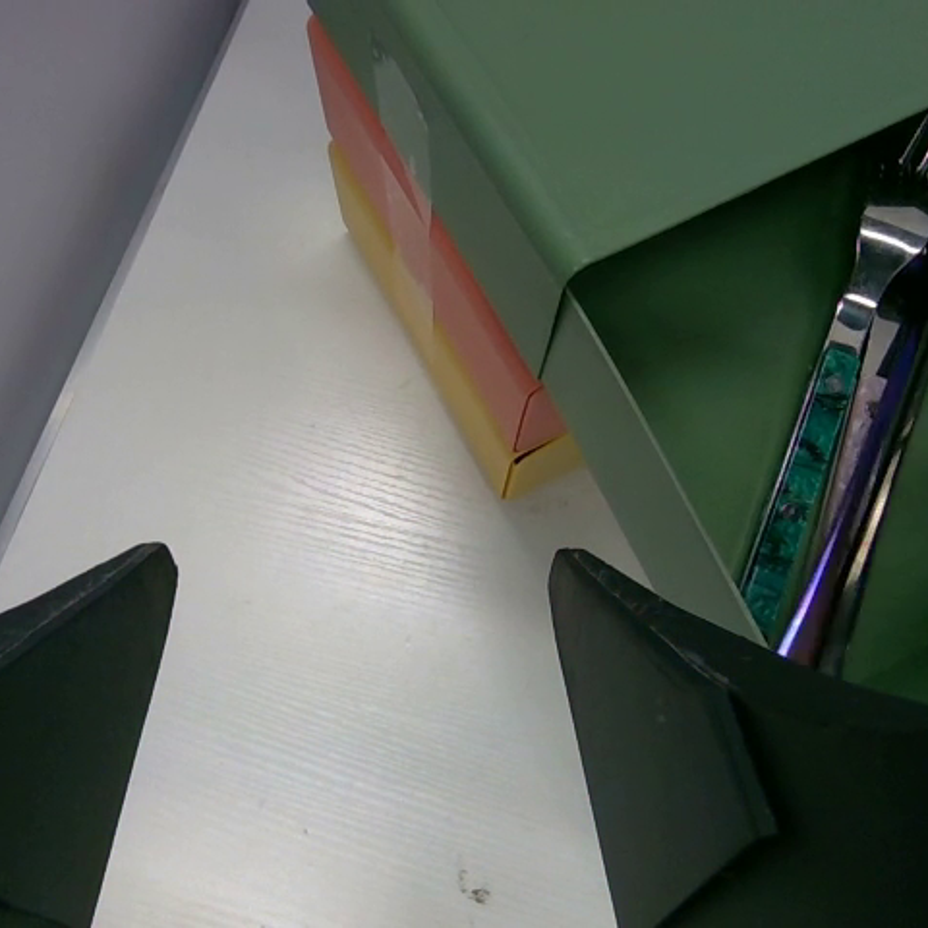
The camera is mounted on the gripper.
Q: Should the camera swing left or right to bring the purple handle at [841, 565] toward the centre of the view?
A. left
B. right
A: B. right
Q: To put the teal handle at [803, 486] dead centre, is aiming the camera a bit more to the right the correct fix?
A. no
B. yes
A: B. yes
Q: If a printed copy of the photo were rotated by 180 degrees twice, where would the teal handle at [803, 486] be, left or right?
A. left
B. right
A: B. right
